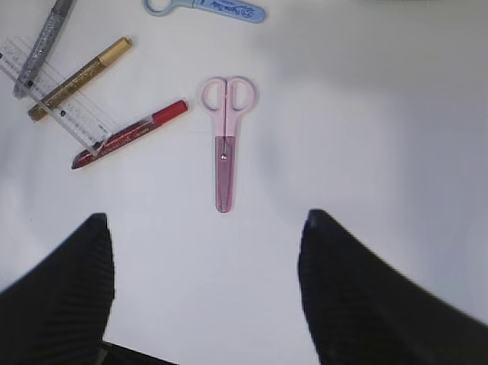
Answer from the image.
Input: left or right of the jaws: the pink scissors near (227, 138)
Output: right
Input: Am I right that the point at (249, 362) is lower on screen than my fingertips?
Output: yes
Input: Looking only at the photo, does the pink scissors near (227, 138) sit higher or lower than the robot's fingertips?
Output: higher
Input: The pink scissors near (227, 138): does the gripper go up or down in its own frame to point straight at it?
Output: down
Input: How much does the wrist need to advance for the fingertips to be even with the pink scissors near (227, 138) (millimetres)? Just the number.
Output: 265
